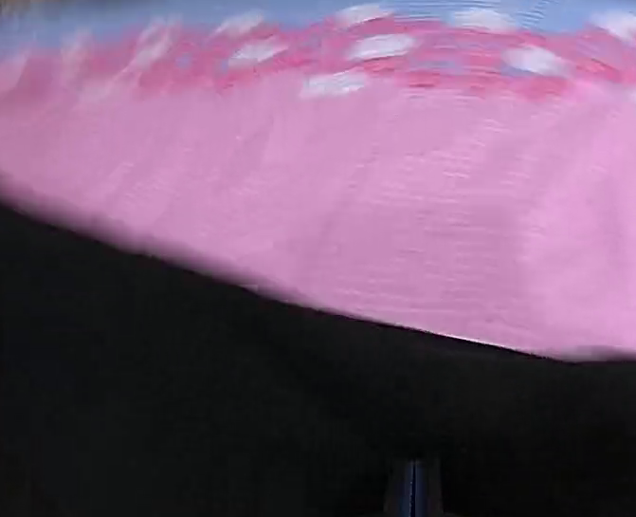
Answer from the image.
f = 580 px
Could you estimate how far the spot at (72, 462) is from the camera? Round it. 7 inches from the camera.
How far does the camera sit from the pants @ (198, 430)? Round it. I'd say 7 inches.
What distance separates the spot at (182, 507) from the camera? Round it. I'd say 6 inches.
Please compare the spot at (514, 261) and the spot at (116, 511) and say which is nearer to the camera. The spot at (116, 511) is closest.
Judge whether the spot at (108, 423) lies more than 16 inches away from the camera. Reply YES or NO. NO
